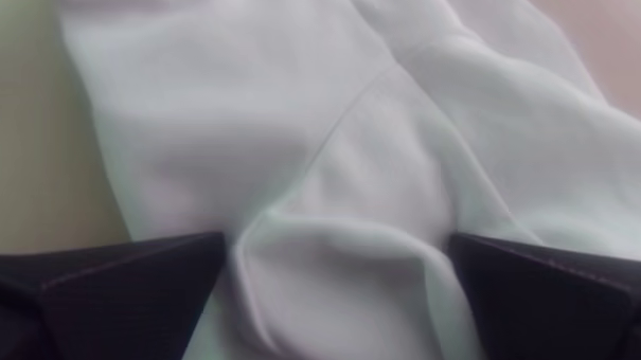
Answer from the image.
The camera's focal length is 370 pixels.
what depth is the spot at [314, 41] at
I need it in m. It's about 0.109 metres away.
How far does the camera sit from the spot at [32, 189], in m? Close to 0.127 metres.
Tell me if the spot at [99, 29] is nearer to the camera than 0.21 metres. yep
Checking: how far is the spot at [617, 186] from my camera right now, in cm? 9.3 centimetres or so.
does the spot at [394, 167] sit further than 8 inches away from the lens nope
